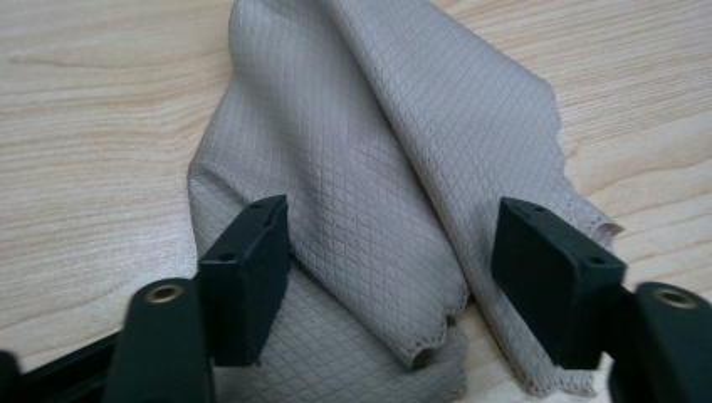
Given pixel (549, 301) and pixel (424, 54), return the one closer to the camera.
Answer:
pixel (549, 301)
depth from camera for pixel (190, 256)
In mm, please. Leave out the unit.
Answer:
110
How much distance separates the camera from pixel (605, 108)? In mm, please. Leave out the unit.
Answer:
146
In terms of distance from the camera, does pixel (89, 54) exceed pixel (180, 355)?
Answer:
yes
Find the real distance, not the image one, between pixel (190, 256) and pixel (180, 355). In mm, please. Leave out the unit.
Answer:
63
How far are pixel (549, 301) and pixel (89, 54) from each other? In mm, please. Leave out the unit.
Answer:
174
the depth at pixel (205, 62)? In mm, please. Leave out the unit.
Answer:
142
